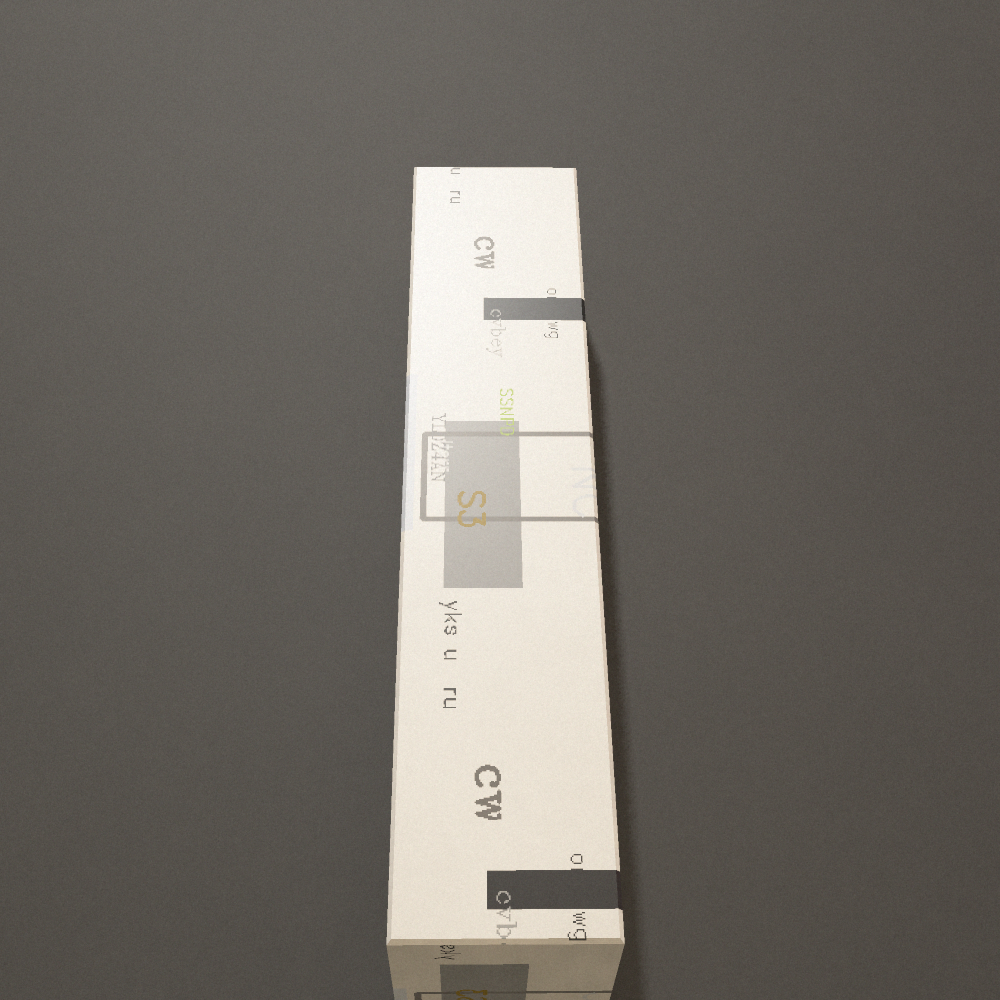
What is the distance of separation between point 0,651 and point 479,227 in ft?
0.487

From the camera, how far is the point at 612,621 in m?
0.324

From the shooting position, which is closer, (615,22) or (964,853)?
(964,853)

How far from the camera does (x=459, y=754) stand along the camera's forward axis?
262mm

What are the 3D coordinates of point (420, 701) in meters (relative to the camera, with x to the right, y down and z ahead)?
(-0.015, 0.038, 0.268)

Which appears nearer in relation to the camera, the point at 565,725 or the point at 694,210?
the point at 565,725

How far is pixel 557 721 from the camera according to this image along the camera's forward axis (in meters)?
0.267

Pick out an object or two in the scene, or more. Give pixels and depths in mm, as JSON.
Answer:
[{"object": "box", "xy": [500, 609], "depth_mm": 281}]

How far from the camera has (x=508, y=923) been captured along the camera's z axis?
244 millimetres

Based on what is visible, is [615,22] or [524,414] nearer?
[524,414]

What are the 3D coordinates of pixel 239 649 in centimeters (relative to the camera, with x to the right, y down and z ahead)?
(-5.8, 3.4, 31.8)

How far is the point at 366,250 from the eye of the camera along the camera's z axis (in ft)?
1.285

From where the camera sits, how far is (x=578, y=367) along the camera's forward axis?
0.318m

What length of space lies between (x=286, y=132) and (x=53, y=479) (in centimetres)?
13.6

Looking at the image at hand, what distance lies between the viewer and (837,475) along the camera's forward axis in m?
0.349

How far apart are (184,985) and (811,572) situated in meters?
0.165

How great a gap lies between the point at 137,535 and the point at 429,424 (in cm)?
8.0

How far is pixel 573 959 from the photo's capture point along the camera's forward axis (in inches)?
9.83
